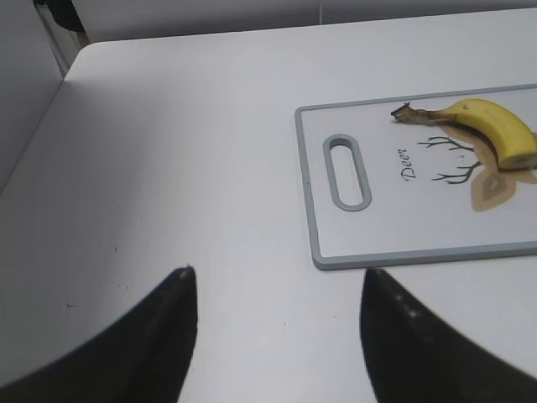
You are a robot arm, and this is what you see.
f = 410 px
The depth of the banana @ (496,126) is 0.43 m.
The board @ (404,227) lies roughly 0.30 m from the fingertips.
Horizontally, the banana @ (496,126) is offset from the gripper to the right.
